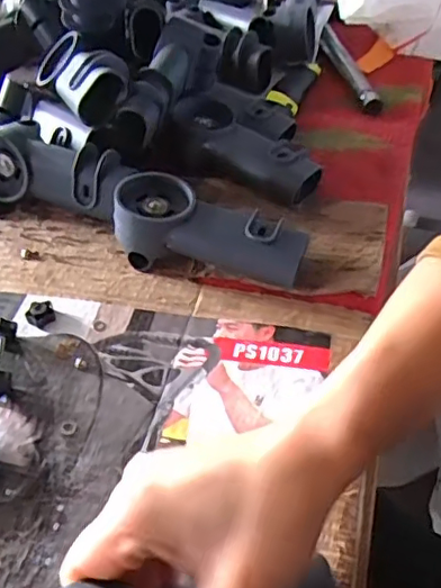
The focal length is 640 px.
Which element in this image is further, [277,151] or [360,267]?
[277,151]

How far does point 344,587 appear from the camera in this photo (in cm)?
35.1

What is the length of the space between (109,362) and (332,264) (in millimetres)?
205

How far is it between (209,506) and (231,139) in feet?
1.462

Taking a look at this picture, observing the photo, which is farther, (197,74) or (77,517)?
(197,74)

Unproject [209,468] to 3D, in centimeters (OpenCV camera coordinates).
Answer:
(-0.4, 6.6, 24.0)

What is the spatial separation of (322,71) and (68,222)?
404 mm

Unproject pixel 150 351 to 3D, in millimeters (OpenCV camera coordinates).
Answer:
(-54, 44, 484)

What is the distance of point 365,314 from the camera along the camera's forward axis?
0.506 m

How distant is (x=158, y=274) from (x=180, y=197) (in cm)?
6.9

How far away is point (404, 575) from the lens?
48.4 centimetres

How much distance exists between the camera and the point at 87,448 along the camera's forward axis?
0.425 meters

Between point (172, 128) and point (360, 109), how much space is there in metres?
0.248

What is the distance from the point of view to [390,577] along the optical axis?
1.576 ft

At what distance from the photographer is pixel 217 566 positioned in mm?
225

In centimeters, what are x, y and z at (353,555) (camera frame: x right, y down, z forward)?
(7.6, 15.0, 36.5)

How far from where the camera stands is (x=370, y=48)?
0.918 meters

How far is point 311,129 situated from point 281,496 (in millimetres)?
544

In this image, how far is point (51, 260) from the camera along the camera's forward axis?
1.834ft

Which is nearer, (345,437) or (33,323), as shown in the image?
(345,437)

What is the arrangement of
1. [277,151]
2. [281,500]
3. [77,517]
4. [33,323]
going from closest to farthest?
[281,500], [77,517], [33,323], [277,151]

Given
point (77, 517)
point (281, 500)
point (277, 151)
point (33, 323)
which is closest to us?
point (281, 500)

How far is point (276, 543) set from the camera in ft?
0.740
